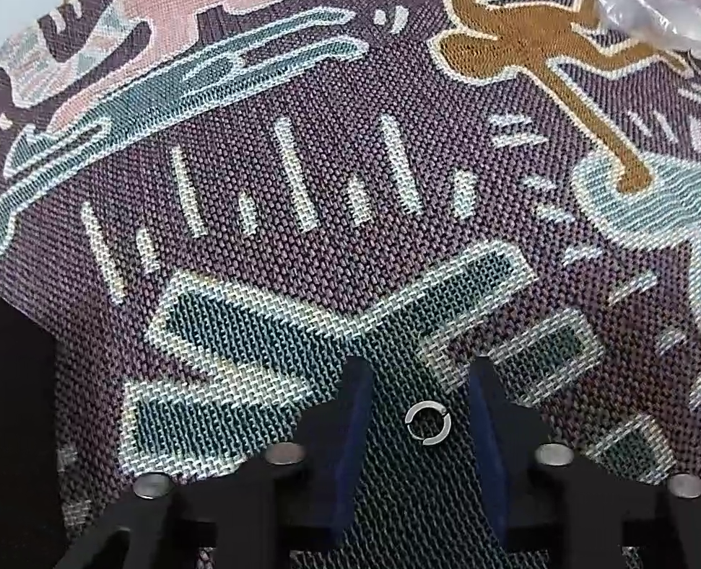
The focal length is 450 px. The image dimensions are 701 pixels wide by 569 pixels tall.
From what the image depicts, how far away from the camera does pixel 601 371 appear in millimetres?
126

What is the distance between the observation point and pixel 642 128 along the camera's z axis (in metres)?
0.176

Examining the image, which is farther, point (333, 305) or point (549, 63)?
point (549, 63)

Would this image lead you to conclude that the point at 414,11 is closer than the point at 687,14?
No

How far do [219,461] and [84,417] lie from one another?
5.4 centimetres

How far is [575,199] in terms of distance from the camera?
157mm

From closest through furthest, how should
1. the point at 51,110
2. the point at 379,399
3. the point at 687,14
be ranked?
the point at 379,399 < the point at 687,14 < the point at 51,110

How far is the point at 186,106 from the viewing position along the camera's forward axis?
0.197m

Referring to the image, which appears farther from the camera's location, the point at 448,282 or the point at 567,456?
the point at 448,282

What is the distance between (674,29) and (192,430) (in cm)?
29.3

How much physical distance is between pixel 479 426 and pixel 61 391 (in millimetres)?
142

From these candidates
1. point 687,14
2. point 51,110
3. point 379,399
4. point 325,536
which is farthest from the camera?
point 51,110

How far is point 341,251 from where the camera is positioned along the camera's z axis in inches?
6.04

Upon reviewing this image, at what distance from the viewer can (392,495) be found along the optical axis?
4.53 inches

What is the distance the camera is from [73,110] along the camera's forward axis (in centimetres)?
20.9

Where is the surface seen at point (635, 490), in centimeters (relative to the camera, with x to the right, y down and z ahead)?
(5.0, 3.9, 6.2)

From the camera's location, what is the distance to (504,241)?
15.1 cm

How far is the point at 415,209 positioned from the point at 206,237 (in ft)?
0.257

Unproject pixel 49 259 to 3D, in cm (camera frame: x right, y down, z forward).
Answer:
(-13.3, -0.8, 16.2)

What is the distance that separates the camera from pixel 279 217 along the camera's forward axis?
0.162m

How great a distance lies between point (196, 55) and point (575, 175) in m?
0.211

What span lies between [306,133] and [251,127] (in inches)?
1.04

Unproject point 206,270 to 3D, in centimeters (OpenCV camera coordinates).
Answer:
(-5.2, -0.4, 15.3)
